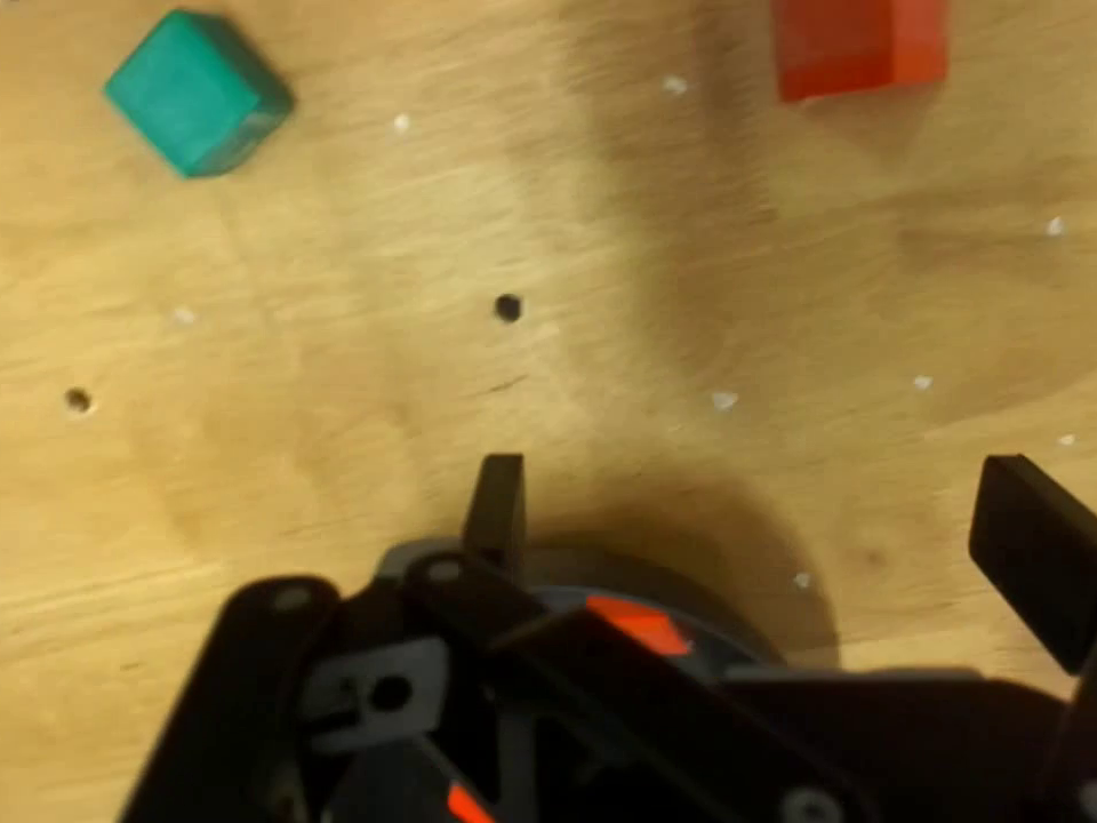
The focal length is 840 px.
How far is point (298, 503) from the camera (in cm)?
30.4
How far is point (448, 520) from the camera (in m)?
0.300
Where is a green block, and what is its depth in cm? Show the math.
Location: (195, 89)
Opposite edges: (150, 142), (247, 45)
Size in pixels = sqrt((247 - 150)**2 + (142 - 45)**2) = 137 px
True size ~ 4.0 cm
Depth = focal length * true size / size in pixels = 840 * 4.0 / 137 = 24.5 cm
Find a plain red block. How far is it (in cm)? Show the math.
Location: (856, 44)
Opposite edges: (776, 51), (945, 42)
Size in pixels = sqrt((945 - 776)**2 + (51 - 42)**2) = 169 px
True size ~ 4.6 cm
Depth = focal length * true size / size in pixels = 840 * 4.6 / 169 = 22.9 cm
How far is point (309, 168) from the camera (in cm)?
26.3
